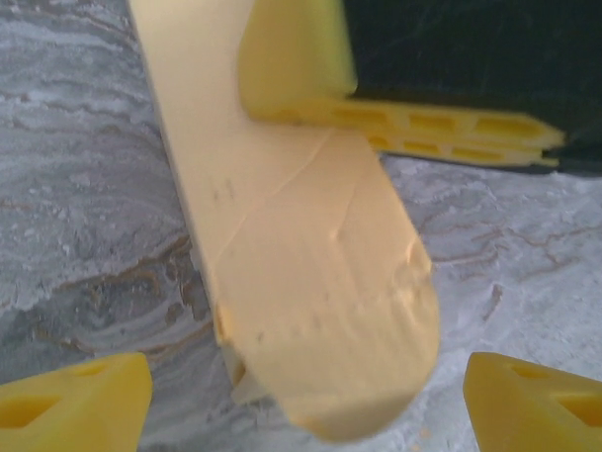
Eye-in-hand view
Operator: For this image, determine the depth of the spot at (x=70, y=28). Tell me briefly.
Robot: Maybe 243mm.
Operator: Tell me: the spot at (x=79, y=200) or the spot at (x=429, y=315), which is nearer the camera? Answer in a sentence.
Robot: The spot at (x=429, y=315) is nearer.
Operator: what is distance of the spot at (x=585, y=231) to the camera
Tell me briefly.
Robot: 236mm from the camera.
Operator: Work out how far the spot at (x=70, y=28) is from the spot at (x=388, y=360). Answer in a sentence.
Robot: My estimate is 279mm.
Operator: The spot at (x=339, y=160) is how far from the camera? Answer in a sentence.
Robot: I'd estimate 77mm.
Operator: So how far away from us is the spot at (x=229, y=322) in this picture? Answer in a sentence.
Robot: I'd say 72mm.
